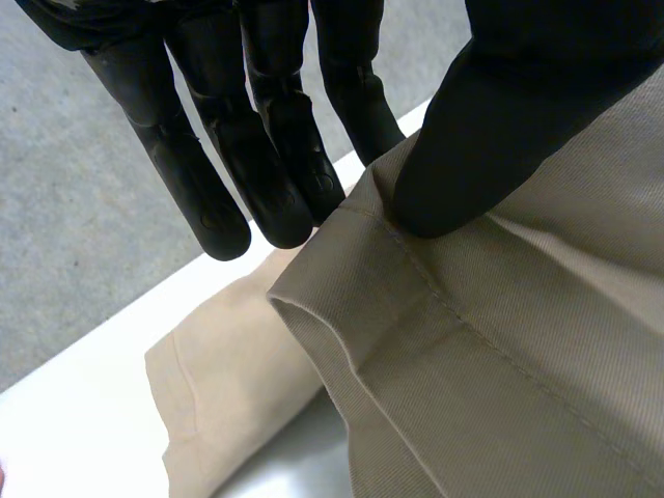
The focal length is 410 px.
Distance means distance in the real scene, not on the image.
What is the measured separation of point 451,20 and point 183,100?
1.986 feet

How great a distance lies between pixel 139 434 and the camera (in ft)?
1.055

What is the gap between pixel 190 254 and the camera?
0.703 metres

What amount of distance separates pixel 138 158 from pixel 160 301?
0.232 m

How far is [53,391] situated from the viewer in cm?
49.6

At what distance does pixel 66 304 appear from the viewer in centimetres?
62.8

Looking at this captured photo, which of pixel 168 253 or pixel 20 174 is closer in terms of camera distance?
pixel 20 174

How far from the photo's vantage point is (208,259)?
65.7 cm

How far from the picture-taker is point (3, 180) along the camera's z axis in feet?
1.857

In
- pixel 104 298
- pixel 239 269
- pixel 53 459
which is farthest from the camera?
pixel 104 298

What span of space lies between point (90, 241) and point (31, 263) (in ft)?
0.273

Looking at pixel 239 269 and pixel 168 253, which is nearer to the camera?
pixel 239 269

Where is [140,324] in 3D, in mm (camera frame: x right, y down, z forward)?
(-260, 97, 548)

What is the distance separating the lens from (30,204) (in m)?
0.585

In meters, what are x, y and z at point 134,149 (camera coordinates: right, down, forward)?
(-0.312, -0.162, 0.636)

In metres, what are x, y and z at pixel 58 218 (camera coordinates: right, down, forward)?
(-0.410, -0.051, 0.604)

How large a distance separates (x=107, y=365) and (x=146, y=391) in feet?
0.453

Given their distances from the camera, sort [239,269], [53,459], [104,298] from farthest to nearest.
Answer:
[104,298], [239,269], [53,459]

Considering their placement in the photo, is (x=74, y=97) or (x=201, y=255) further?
(x=201, y=255)

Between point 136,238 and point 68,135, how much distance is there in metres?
0.177

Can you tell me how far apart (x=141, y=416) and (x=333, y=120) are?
61.6 centimetres

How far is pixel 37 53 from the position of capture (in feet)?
1.840

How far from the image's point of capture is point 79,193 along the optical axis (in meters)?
0.611
